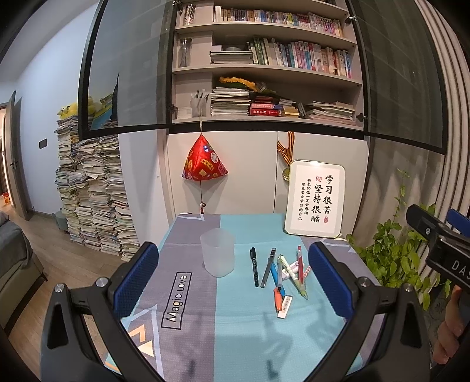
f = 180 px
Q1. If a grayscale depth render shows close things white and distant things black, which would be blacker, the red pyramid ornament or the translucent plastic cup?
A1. the red pyramid ornament

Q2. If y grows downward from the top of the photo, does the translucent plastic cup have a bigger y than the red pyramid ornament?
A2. yes

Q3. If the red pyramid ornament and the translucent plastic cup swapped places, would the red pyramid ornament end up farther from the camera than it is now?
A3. no

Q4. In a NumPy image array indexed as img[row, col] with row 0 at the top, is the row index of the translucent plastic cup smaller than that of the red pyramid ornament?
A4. no

